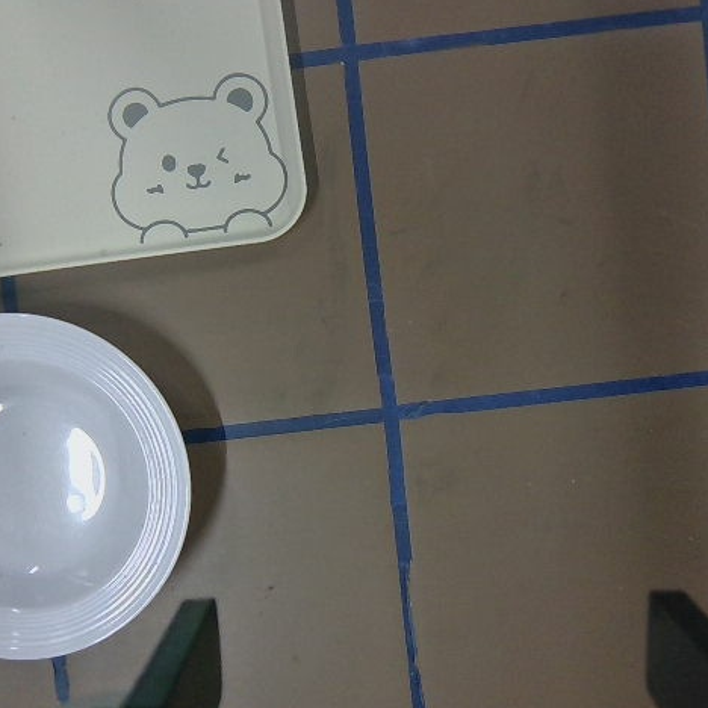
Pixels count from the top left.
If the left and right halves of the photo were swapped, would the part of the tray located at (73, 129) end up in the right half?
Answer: Yes
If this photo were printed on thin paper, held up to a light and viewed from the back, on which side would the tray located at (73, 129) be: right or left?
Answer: Right
